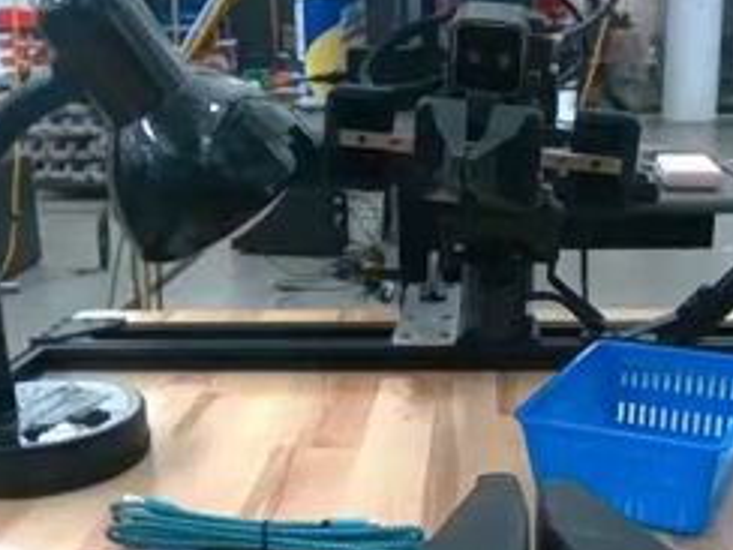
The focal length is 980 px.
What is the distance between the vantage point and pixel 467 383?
0.55 metres

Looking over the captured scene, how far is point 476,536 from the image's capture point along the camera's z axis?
86mm

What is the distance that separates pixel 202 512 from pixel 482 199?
0.871 feet

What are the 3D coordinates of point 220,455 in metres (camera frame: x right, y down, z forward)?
(-0.071, 0.090, 0.483)

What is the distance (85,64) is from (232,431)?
0.21 m

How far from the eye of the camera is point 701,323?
0.60 m

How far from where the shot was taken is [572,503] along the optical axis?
0.09 m

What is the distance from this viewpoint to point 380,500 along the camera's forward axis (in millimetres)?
431

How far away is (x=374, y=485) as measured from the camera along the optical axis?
0.45 meters

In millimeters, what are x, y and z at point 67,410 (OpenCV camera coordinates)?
(-151, 70, 505)

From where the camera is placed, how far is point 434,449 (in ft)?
1.56

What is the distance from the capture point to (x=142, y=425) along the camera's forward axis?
0.50 metres

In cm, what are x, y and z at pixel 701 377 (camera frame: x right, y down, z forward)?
(17.5, 5.3, 49.5)

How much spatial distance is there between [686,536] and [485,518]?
0.34m

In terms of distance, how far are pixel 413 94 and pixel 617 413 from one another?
0.23 metres

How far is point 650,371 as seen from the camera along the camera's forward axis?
0.51m
